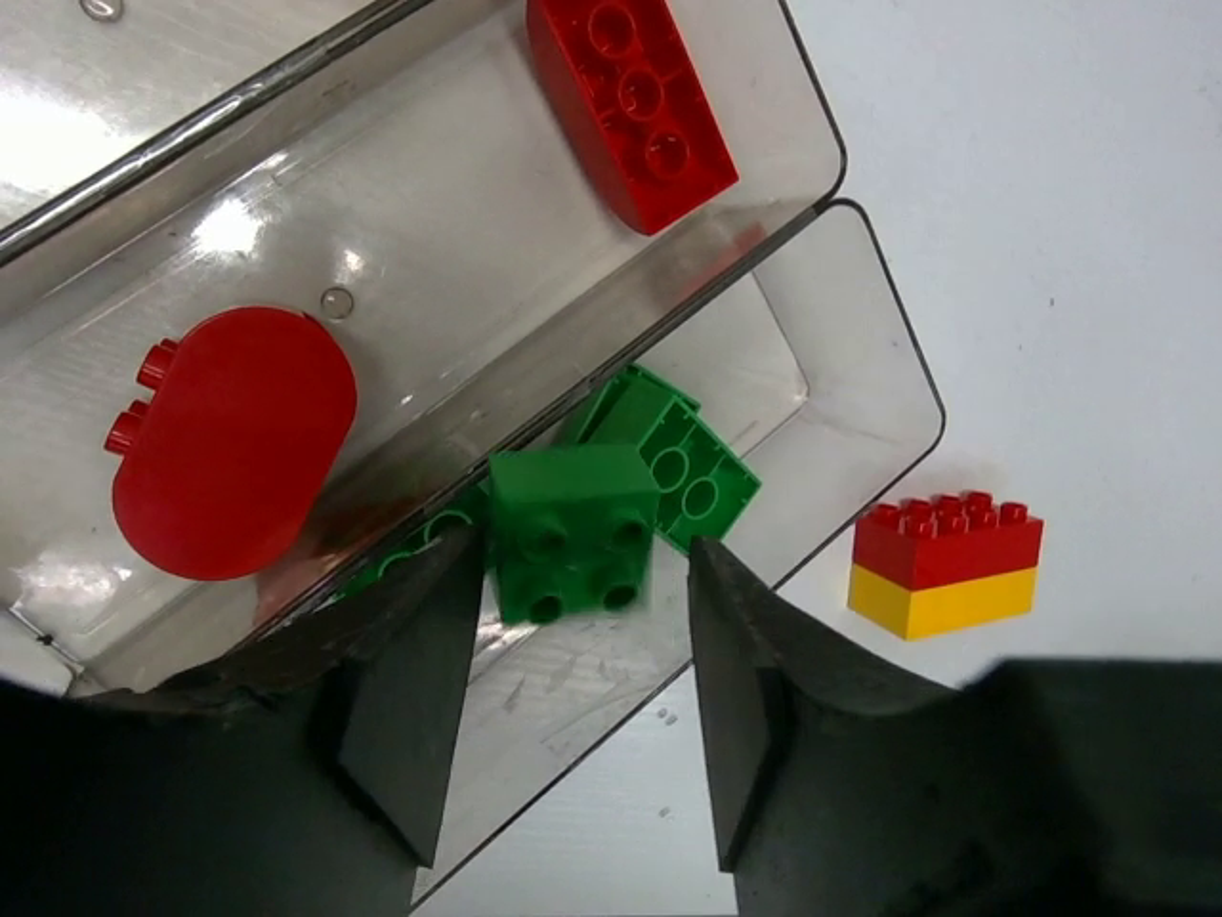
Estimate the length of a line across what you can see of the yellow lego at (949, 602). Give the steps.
True size ≈ 7.1 cm
Opposite edges: (848, 601), (1031, 604)
Size in pixels = √((1031 − 848)² + (604 − 601)²) = 183 px
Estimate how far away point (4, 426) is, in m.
0.17
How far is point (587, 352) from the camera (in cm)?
18.0
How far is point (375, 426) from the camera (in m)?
0.20
